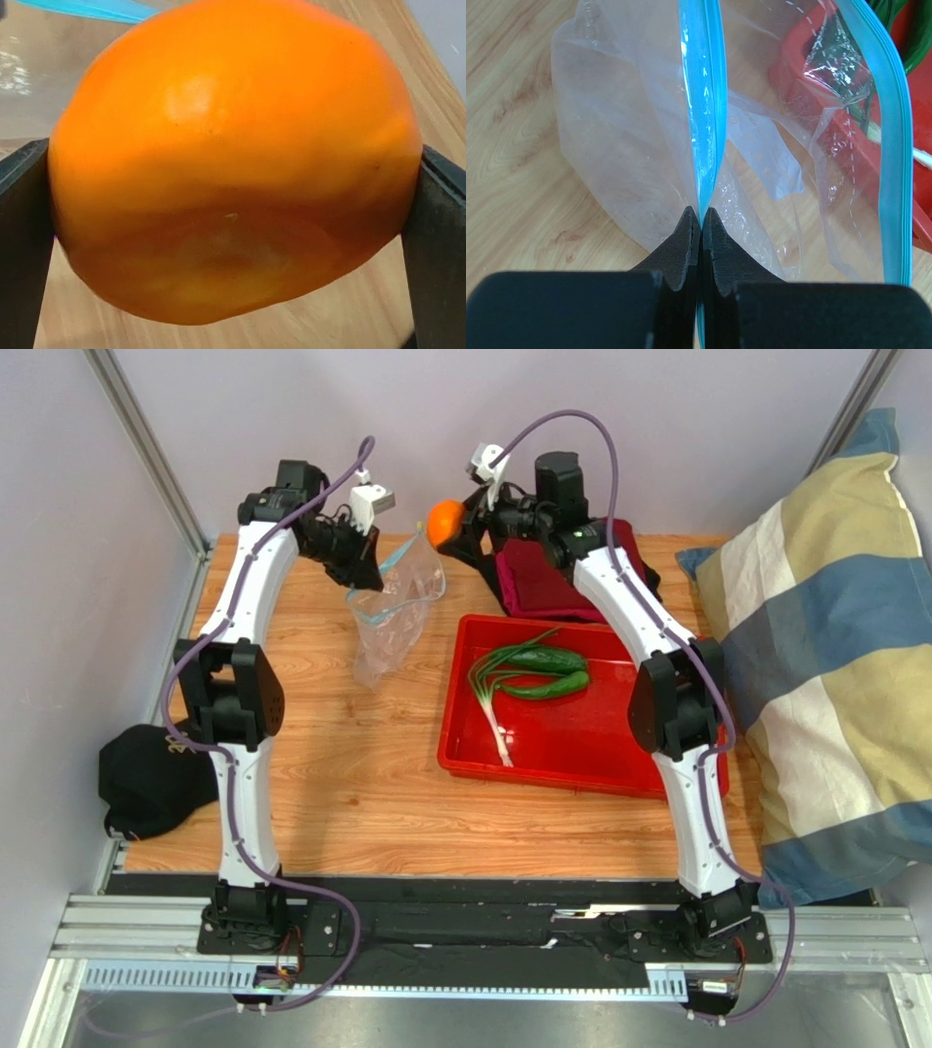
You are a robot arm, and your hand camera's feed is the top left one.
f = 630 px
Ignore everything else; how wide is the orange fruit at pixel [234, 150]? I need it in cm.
My estimate is 7.4 cm.
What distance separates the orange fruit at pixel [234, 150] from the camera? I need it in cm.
Estimated at 10.6 cm.
